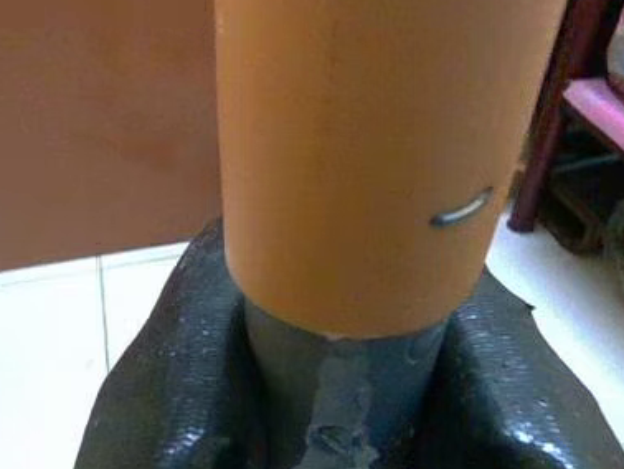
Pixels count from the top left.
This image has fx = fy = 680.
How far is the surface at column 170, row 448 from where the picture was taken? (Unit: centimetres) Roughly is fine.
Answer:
6 centimetres
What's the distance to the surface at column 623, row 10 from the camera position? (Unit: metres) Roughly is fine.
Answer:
1.04 metres
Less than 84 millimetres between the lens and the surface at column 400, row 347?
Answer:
Yes
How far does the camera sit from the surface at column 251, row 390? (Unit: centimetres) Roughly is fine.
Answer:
7 centimetres
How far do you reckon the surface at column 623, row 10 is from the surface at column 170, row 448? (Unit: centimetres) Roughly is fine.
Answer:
115 centimetres
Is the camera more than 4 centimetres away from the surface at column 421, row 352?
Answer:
Yes
